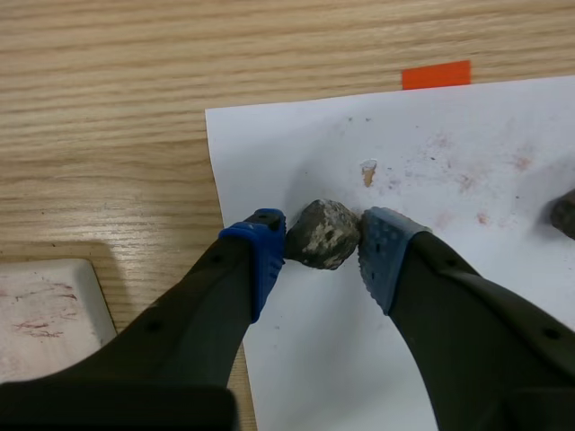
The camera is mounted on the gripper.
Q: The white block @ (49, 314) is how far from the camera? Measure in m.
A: 0.129
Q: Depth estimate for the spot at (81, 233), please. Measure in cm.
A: 13.1
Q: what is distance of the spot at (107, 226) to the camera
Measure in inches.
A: 5.1
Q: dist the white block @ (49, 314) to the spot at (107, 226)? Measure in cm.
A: 3.9
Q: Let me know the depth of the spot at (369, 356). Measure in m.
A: 0.145
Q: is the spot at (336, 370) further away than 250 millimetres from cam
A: No.
